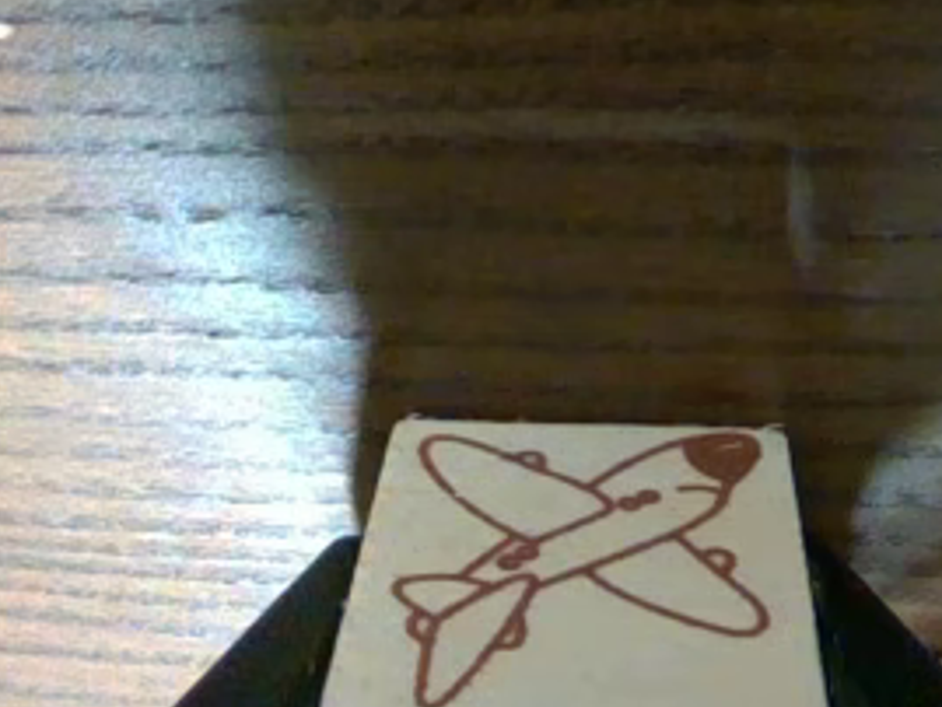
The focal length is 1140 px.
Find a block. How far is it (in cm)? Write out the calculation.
Pixel: (572, 705)
Opposite edges: (341, 633), (814, 633)
Span in the image = 814 - 341 = 473 px
Actual span: about 3.0 cm
Depth = focal length * actual span / span in the image = 1140 * 3.0 / 473 = 7.2 cm
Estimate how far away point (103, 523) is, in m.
0.098
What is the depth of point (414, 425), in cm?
8.8
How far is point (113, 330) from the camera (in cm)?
8.6
